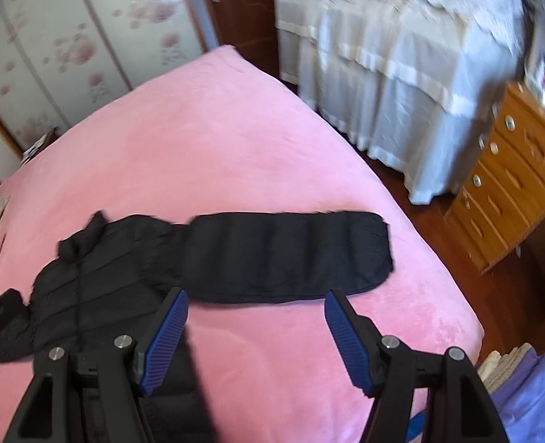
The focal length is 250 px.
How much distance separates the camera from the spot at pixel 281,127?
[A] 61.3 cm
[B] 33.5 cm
[A]

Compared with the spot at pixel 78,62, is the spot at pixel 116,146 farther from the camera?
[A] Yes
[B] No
[B]

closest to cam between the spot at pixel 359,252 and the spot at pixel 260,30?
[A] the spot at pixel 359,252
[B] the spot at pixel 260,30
[A]

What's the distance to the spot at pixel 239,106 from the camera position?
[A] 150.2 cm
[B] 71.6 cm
[B]

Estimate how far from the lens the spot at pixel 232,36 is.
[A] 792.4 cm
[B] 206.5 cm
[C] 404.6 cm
[B]

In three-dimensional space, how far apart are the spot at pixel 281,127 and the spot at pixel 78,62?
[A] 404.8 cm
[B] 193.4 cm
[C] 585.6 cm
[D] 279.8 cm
[B]

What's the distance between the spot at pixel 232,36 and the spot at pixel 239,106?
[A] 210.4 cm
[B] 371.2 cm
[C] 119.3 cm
[A]

